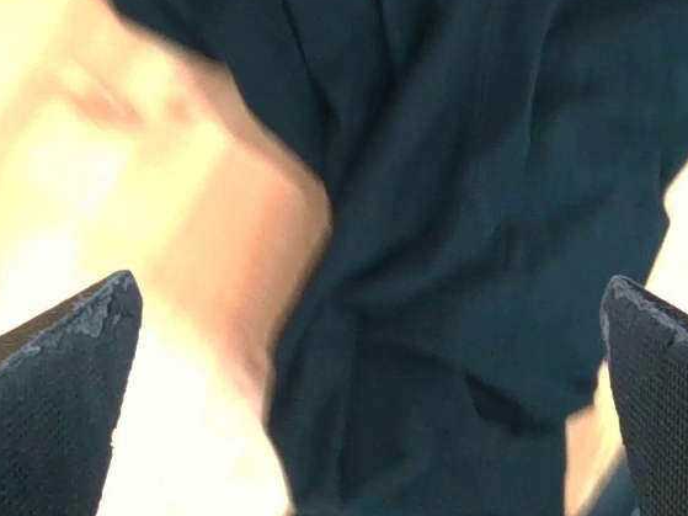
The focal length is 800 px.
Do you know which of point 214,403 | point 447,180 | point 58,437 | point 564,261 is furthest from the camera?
point 214,403

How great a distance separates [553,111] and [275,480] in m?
0.20

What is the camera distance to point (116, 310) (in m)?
0.14

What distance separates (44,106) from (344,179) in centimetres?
13.1

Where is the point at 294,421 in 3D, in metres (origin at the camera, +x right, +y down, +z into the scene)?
(-0.019, 0.062, 0.313)

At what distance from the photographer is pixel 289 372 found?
313 mm

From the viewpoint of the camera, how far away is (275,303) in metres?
0.36

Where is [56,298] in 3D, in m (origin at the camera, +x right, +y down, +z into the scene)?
(-0.123, 0.017, 0.348)

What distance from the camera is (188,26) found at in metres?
0.32

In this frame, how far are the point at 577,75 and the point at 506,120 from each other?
5.8 centimetres

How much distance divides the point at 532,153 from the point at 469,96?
3.9 centimetres

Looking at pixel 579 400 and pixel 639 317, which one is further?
pixel 579 400

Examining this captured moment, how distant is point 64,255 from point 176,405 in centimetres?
8.1

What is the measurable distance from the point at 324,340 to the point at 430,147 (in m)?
0.08

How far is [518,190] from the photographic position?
0.982 feet

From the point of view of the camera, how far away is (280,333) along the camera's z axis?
315 millimetres

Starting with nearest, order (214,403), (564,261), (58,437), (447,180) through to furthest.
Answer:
(58,437)
(447,180)
(564,261)
(214,403)

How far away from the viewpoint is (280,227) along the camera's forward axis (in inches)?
13.94

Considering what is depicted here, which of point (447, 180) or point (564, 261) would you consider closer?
point (447, 180)

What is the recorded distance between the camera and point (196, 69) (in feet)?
1.12

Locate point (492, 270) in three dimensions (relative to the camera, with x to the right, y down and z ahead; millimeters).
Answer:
(59, 4, 317)

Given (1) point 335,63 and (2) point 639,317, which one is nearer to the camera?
(2) point 639,317

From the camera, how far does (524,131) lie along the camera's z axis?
29.1 centimetres
